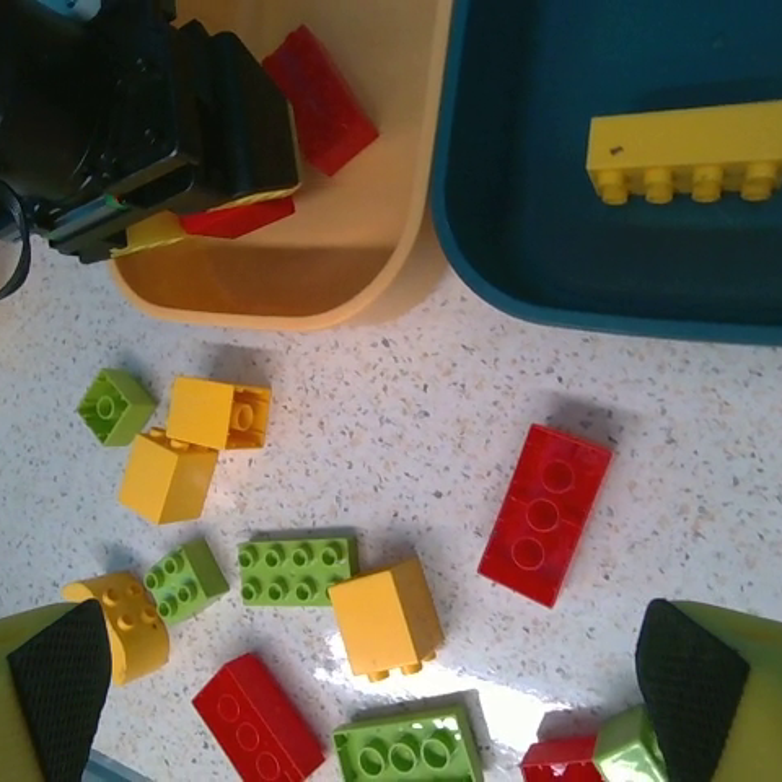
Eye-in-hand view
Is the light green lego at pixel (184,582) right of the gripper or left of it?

Left.

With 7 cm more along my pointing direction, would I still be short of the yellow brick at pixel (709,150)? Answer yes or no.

Yes.

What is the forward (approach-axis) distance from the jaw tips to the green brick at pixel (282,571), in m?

0.172 m.

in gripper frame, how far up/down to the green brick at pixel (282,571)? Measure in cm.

Down by 14.0 cm.

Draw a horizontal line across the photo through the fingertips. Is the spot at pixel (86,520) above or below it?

Above.

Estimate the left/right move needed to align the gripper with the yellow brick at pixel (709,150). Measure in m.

Right by 0.114 m.

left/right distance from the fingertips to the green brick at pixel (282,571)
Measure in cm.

Left by 4.1 cm.

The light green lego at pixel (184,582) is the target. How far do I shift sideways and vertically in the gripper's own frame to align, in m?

Left by 0.093 m and down by 0.157 m.

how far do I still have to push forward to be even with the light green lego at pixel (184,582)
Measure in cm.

18.1 cm.

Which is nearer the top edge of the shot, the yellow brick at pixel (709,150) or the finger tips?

The yellow brick at pixel (709,150).

